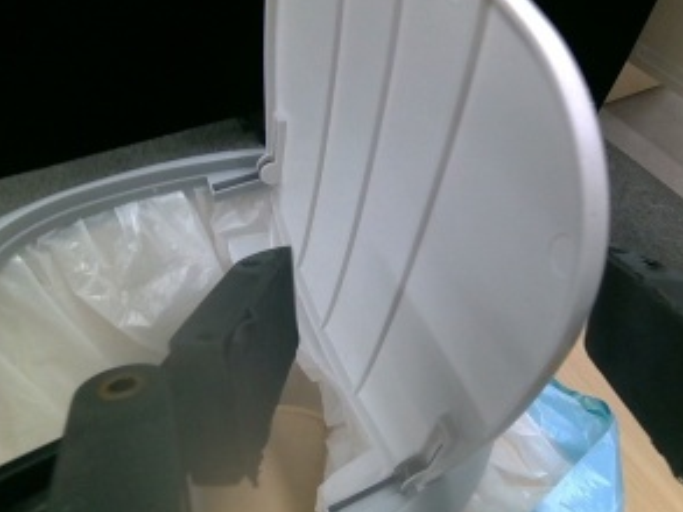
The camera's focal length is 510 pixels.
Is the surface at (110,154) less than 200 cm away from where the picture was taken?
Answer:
yes
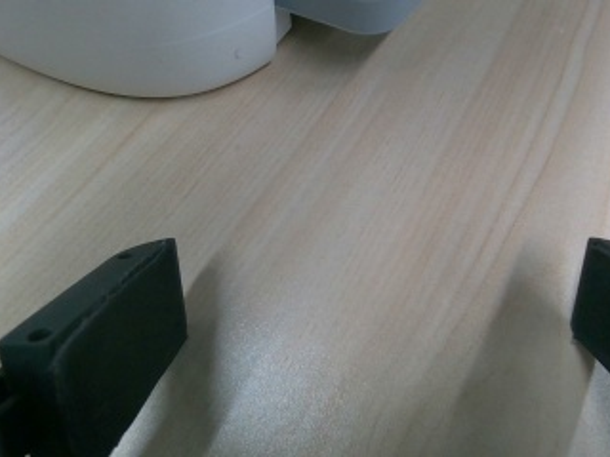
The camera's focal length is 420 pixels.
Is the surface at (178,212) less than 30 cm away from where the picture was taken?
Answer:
yes
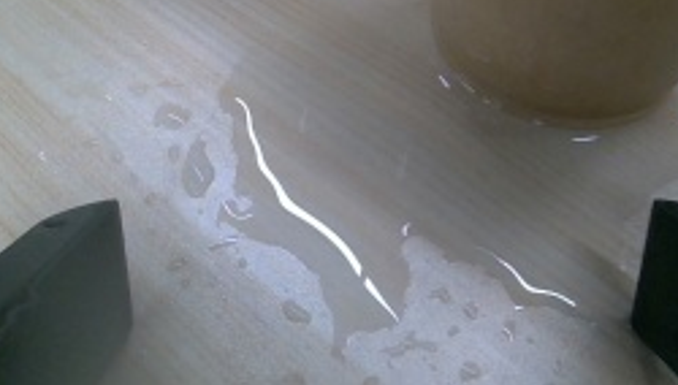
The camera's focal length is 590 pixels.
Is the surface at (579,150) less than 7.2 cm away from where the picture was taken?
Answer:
no
